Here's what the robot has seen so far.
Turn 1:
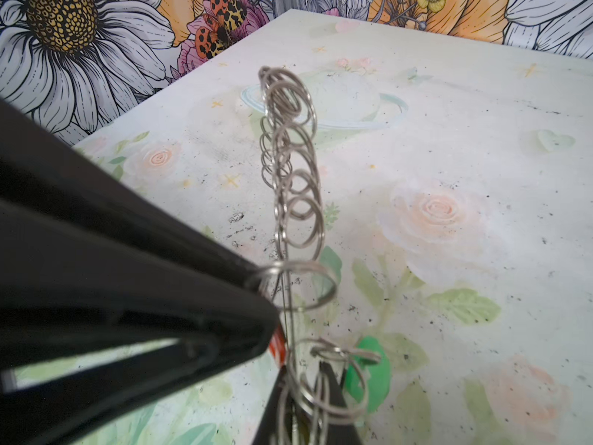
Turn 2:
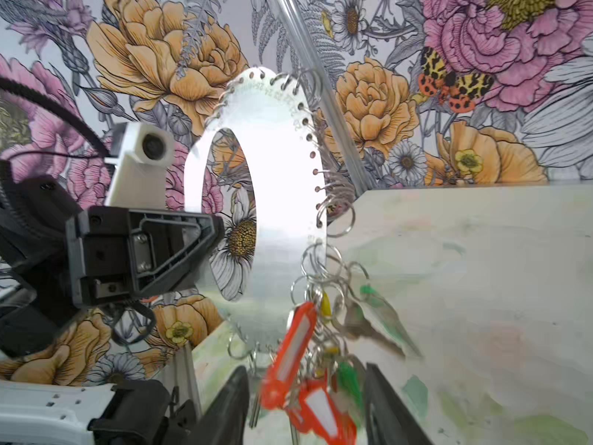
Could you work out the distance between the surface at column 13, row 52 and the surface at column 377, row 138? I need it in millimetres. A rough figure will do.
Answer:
820
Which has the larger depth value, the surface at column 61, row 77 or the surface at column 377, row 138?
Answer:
surface at column 377, row 138
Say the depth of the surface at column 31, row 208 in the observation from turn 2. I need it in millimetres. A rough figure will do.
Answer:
223
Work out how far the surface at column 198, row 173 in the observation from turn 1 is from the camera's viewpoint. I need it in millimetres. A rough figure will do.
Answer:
350
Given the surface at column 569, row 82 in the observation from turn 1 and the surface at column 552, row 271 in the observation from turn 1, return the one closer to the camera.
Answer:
surface at column 552, row 271 in the observation from turn 1
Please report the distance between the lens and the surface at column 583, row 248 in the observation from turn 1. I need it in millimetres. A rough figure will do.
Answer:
202
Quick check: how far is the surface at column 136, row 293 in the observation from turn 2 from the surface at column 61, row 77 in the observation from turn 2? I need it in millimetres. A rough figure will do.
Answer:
584
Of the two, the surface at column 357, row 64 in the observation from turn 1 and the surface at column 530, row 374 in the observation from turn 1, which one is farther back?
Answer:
surface at column 357, row 64 in the observation from turn 1
